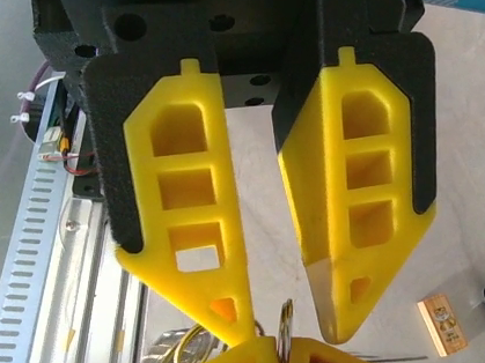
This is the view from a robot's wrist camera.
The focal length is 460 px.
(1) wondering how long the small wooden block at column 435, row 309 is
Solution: 59 millimetres
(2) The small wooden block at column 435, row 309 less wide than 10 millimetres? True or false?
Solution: False
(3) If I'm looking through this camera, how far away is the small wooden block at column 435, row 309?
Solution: 483 millimetres
